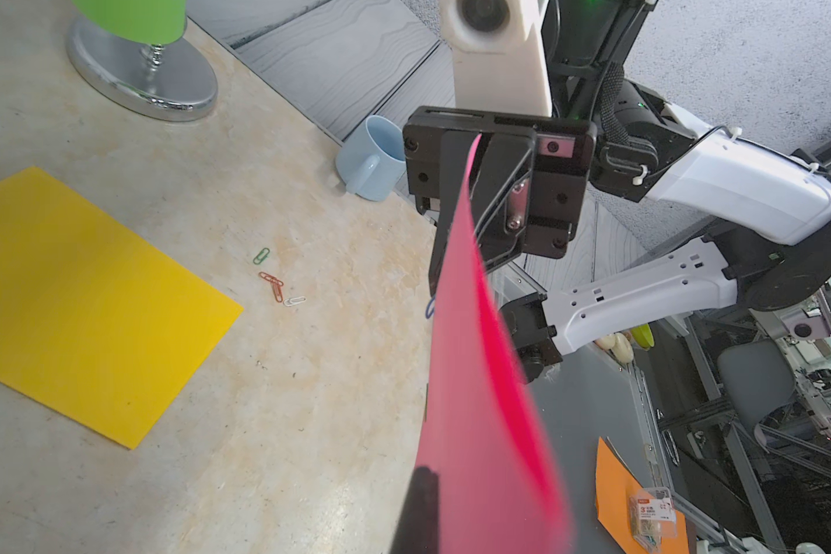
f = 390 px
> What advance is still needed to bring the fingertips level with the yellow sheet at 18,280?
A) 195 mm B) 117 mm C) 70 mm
A
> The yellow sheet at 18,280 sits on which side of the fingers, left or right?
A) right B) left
B
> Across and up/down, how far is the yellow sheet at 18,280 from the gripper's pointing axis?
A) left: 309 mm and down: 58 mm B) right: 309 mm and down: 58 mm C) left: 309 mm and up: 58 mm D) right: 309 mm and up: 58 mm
A
